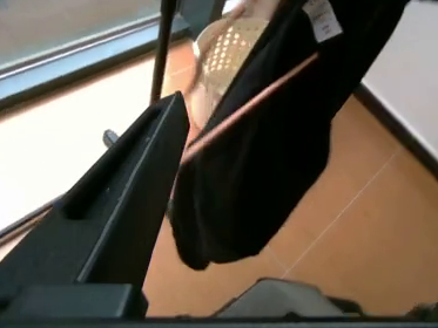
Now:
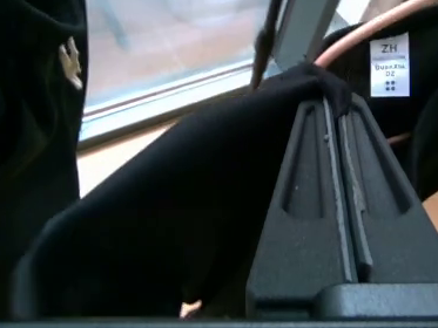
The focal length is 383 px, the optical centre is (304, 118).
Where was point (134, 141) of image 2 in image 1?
[30, 113]
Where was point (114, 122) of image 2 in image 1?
[3, 89]
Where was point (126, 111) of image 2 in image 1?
[14, 82]
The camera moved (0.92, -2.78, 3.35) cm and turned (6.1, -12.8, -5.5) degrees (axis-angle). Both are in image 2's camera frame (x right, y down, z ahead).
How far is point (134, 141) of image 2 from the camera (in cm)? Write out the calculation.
Same point in image 1: (30, 113)
Lens distortion: too large to triangulate
Depth ≈ 139.8 cm
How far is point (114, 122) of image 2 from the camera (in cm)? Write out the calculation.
Same point in image 1: (3, 89)
Lens distortion: too large to triangulate
Depth ≈ 136.5 cm
